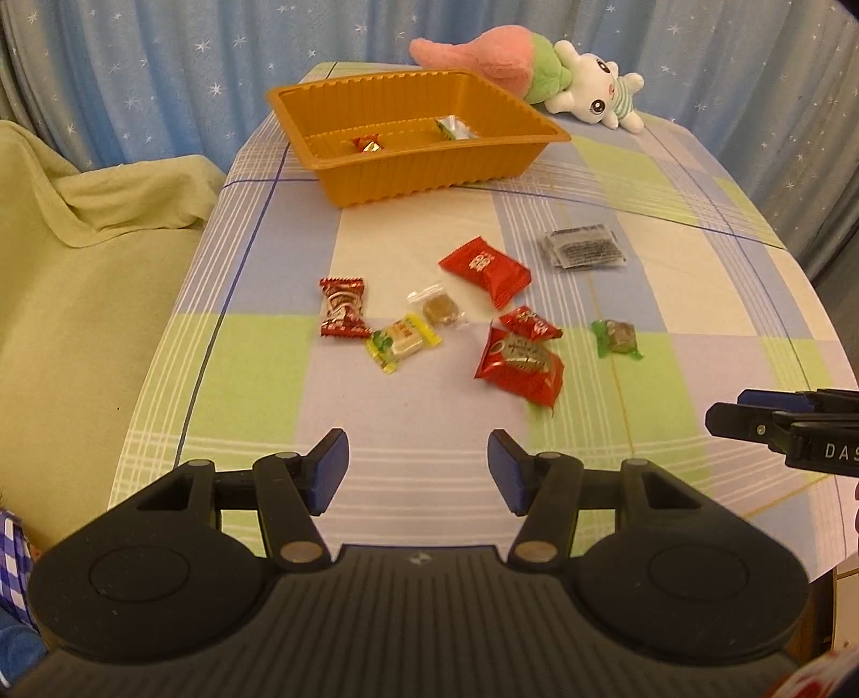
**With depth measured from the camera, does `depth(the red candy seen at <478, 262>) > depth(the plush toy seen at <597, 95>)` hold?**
no

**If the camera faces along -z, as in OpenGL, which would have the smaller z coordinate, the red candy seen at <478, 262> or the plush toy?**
the plush toy

